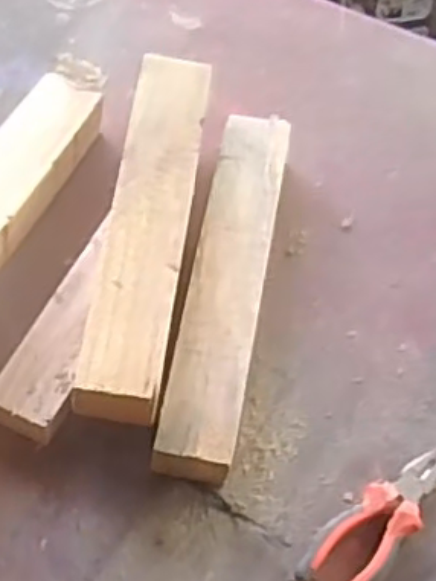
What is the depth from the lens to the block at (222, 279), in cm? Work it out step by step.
Edge pixels: (259, 118), (187, 479)
True size parallel to the image plane ≈ 32.5 cm
Apparent size = sqrt((259 - 187)^2 + (479 - 118)^2) = 368 px
Focal length ≈ 900 px
Depth = focal length * true size / apparent size = 900 * 32.5 / 368 = 79.5 cm
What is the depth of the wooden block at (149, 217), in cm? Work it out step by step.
Edge pixels: (177, 58), (109, 421)
True size parallel to the image plane ≈ 31.5 cm
Apparent size = sqrt((177 - 109)^2 + (421 - 58)^2) = 369 px
Depth = focal length * true size / apparent size = 900 * 31.5 / 369 = 76.8 cm
